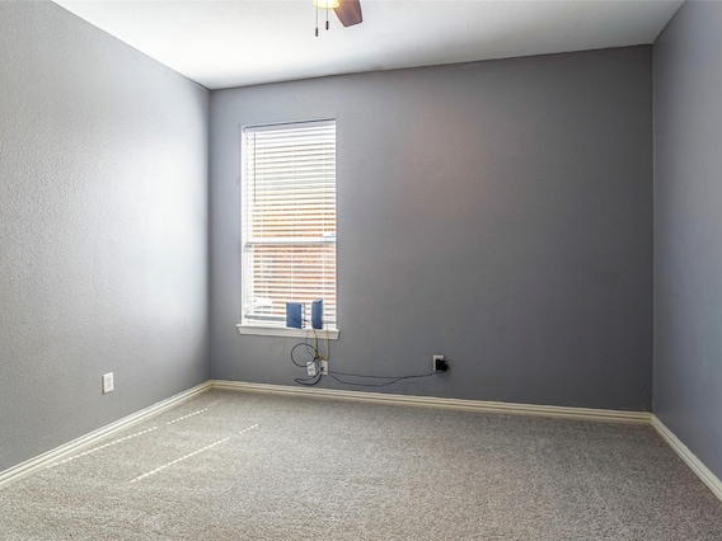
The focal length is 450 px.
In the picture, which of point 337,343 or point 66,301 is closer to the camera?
point 66,301

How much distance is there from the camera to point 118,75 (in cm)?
298

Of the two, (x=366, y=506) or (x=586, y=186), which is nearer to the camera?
(x=366, y=506)

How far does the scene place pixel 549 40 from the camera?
2987 mm

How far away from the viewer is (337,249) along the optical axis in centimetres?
363

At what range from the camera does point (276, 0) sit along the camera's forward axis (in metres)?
2.54

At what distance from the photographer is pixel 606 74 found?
3.10 meters

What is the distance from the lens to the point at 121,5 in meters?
2.58

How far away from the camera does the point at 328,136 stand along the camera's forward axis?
3671mm

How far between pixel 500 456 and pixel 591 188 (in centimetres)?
189

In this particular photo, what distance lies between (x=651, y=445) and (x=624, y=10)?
8.37 feet

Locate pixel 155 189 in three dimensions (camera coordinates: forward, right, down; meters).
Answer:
(3.31, -1.49, -0.59)

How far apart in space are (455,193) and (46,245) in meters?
2.61

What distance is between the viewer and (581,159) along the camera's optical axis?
10.3 feet

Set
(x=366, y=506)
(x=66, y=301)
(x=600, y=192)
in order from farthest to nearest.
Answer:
(x=600, y=192) > (x=66, y=301) > (x=366, y=506)

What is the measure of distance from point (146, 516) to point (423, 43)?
3130 millimetres

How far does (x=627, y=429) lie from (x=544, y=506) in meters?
1.26

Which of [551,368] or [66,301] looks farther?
[551,368]

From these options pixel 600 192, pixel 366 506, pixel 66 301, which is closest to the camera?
pixel 366 506

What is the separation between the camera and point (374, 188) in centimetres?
353

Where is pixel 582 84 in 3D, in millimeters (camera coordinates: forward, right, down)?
(3139, 1540, -1292)

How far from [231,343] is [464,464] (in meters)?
2.23

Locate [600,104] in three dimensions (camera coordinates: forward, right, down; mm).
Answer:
(3105, 1646, -1139)
